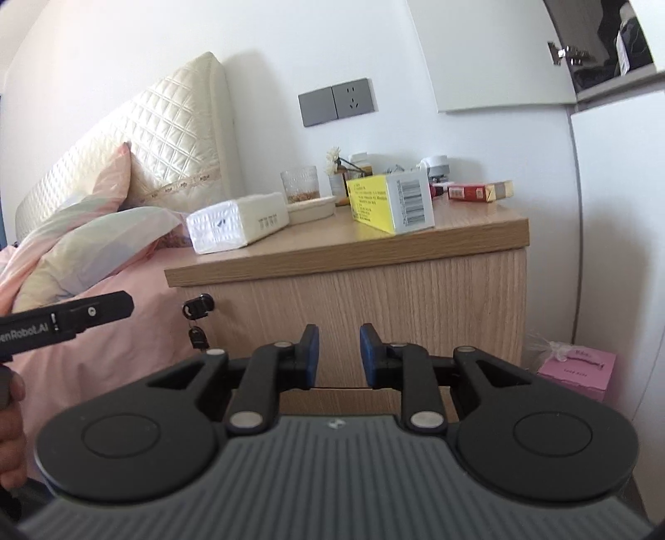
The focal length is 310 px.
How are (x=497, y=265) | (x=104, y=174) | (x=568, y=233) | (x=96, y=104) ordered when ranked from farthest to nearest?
(x=96, y=104) → (x=104, y=174) → (x=568, y=233) → (x=497, y=265)

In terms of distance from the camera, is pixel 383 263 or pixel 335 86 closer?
pixel 383 263

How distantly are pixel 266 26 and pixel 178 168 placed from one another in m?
0.442

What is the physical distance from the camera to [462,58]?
53.3cm

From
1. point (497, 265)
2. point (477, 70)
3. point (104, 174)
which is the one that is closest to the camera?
point (497, 265)

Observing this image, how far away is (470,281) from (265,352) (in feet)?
0.726

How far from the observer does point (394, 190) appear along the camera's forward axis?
0.248m

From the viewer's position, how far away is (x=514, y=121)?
562mm

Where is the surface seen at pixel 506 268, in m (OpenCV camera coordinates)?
(0.152, 0.009, 0.249)

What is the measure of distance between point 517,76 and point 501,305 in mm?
566

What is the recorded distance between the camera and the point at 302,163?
0.718 m

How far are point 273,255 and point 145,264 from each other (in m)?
0.358

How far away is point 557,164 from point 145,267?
0.890 m

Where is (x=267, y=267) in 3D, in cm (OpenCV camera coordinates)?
(-6.8, 0.9, 29.9)

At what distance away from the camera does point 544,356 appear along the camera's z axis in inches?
19.38

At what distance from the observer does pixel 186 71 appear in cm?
61.5

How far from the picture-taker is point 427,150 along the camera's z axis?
2.095ft

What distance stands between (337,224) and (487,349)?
0.777ft

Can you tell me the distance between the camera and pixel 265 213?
409 millimetres

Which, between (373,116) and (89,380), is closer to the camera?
(89,380)

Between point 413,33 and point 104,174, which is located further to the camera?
point 104,174

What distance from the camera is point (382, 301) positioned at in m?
0.287

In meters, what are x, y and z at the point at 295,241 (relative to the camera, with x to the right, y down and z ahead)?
(-0.046, -0.019, 0.333)
